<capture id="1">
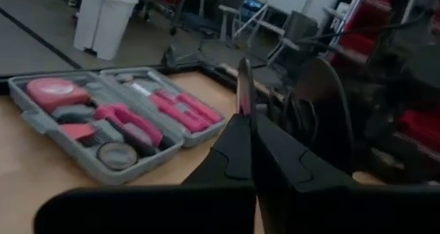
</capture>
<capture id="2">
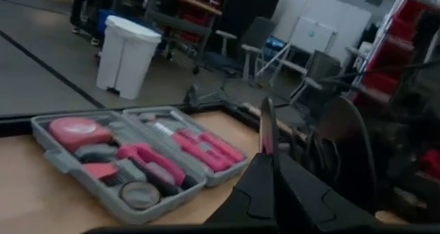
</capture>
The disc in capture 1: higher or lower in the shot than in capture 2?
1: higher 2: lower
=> 1
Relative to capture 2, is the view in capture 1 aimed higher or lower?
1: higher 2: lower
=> 2
